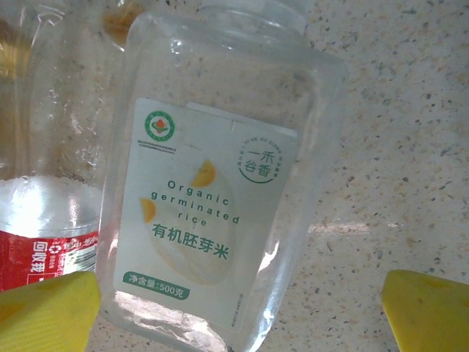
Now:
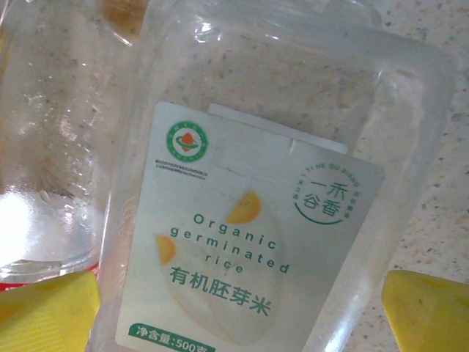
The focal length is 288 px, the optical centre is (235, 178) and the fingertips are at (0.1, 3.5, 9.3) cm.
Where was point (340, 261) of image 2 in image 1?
[274, 211]
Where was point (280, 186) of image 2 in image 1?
[227, 156]
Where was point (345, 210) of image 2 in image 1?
[274, 171]
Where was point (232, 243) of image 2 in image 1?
[197, 202]
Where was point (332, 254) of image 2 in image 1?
[269, 207]
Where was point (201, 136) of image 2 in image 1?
[169, 121]
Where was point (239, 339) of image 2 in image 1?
[208, 281]
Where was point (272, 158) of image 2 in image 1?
[220, 135]
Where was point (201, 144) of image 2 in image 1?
[170, 127]
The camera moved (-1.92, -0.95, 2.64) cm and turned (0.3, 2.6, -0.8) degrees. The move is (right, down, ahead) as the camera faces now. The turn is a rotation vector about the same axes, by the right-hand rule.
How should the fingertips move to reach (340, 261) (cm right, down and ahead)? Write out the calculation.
Same point in image 1: (274, 211)
Lens distortion: small
Corrected for the turn = (274, 211) rotated by (-0.3, -2.6, 0.8) degrees = (260, 213)
Disparity in x = 260 − 340 = -80 px
Pixels from centre = 260 − 235 = 25 px
Depth = (focal length × move right − pixels from centre × move ahead) / disparity = (288 × (-1.92) − 25 × 2.64) / (-80) = (-552.96 − 66) / (-80) = -618.96 / (-80) = 7.7 cm
Right of the camera = (x − centre x) × depth / focal length = (340 − 235) × 7.7 / 288 = 2.8 cm
Down from the camera = (y − centre y) × depth / focal length = (261 − 178) × 7.7 / 288 = 2.2 cm
From the fingertips = (right, down, depth) − fingertips = (2.8, 2.2, 7.7) − (0.1, 3.5, 9.3) = (2.7, -1.3, -1.6) cm
Between the fingers? maybe
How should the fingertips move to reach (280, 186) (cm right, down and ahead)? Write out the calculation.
Same point in image 1: (227, 156)
Lens distortion: small
Corrected for the turn = (227, 156) rotated by (-0.3, -2.6, 0.8) degrees = (214, 157)
Disparity in x = 214 − 280 = -66 px
Pixels from centre = 214 − 235 = -21 px
Depth = (focal length × move right − pixels from centre × move ahead) / disparity = (288 × (-1.92) − (-21) × 2.64) / (-66) = (-552.96 − (-55.44)) / (-66) = -497.52 / (-66) = 7.5 cm
Right of the camera = (x − centre x) × depth / focal length = (280 − 235) × 7.5 / 288 = 1.2 cm
Down from the camera = (y − centre y) × depth / focal length = (186 − 178) × 7.5 / 288 = 0.2 cm
From the fingertips = (right, down, depth) − fingertips = (1.2, 0.2, 7.5) − (0.1, 3.5, 9.3) = (1.1, -3.3, -1.8) cm
Between the fingers? no
